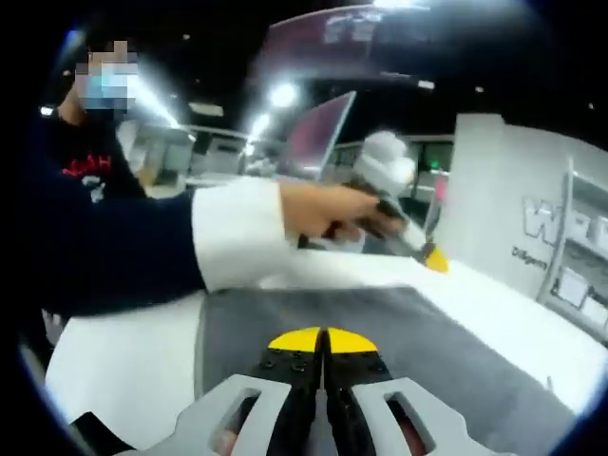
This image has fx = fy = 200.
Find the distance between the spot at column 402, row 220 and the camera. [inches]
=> Close to 8 inches.
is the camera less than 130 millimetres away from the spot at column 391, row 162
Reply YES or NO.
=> NO
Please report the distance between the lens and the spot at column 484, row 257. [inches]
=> 66 inches or so.
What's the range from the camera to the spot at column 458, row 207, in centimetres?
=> Its depth is about 195 centimetres.
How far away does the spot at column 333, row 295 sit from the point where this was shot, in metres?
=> It's about 0.29 metres away.
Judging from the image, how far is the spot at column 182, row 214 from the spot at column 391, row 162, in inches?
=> Around 9 inches, point to point.
